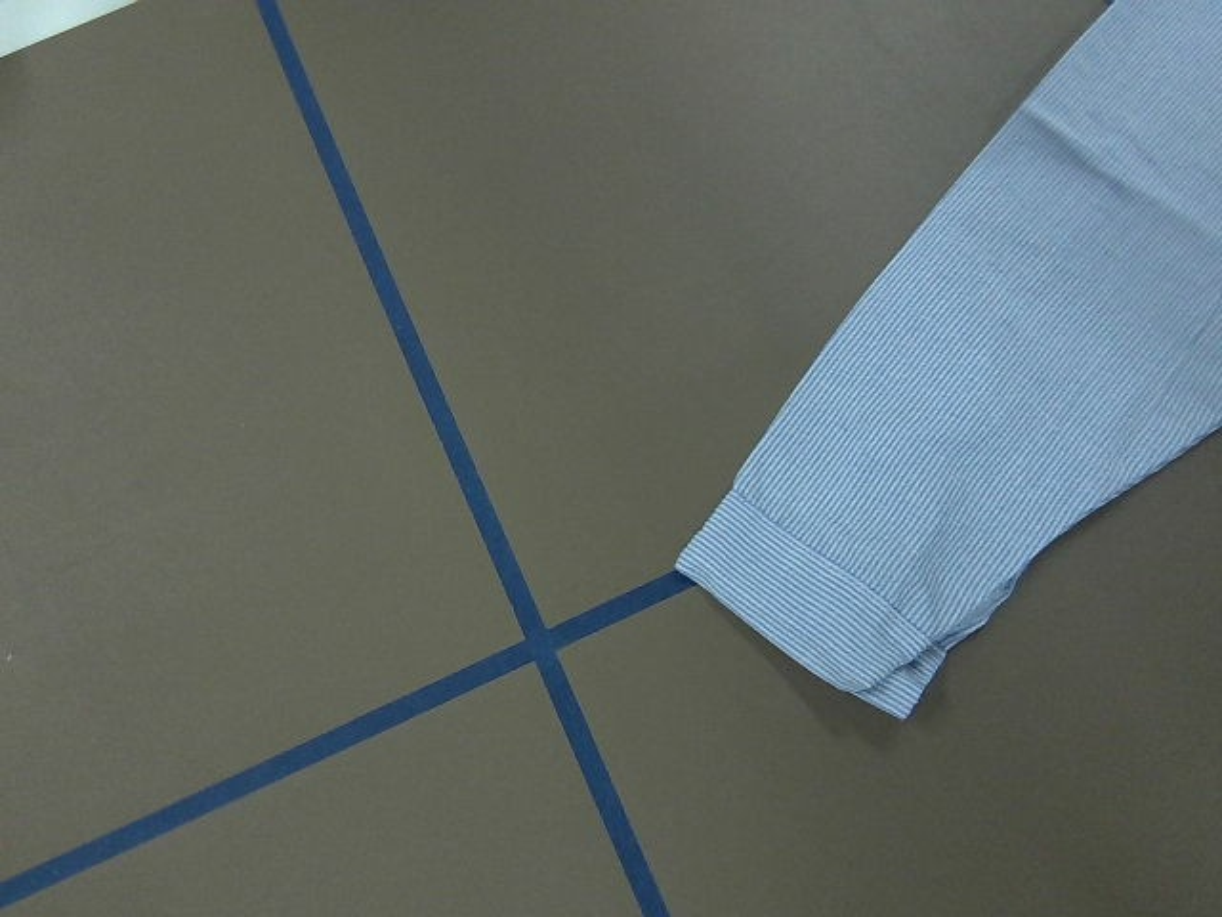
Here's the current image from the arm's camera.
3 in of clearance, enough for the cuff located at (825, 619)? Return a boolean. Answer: True
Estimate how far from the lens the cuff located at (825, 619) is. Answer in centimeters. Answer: ~37.9 cm
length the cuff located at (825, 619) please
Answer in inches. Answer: ~4.4 in
